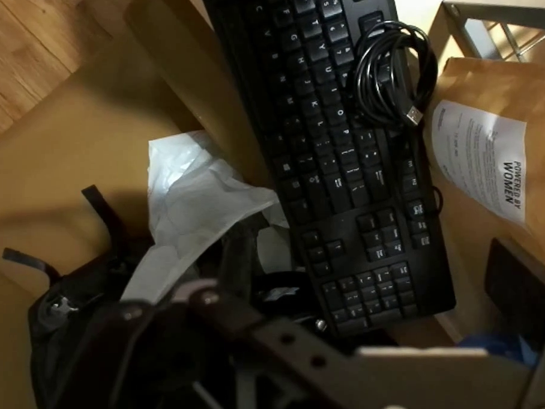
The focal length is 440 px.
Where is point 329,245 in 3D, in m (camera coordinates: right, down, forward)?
(0.059, 0.042, 0.449)

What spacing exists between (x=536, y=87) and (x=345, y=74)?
0.149 m

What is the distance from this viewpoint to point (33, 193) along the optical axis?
744mm

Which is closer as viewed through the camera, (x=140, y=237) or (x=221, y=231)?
(x=221, y=231)

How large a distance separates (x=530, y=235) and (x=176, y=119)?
0.522m

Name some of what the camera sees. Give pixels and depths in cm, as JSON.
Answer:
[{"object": "black keyboard", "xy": [329, 137], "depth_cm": 39.7}]

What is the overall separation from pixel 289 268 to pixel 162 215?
0.170 metres

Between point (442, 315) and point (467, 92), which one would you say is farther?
point (442, 315)

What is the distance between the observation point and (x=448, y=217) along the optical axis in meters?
0.466

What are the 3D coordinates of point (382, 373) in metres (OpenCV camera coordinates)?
(0.021, 0.033, 0.086)

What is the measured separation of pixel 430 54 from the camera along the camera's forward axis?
360mm

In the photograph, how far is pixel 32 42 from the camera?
1.114m

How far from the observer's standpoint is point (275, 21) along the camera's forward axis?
35.3cm

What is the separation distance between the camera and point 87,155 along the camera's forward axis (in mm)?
712

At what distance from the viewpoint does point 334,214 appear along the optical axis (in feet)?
1.419

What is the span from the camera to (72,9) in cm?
108.2

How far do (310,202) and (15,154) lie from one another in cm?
53.8

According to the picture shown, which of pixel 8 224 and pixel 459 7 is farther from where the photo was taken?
pixel 8 224
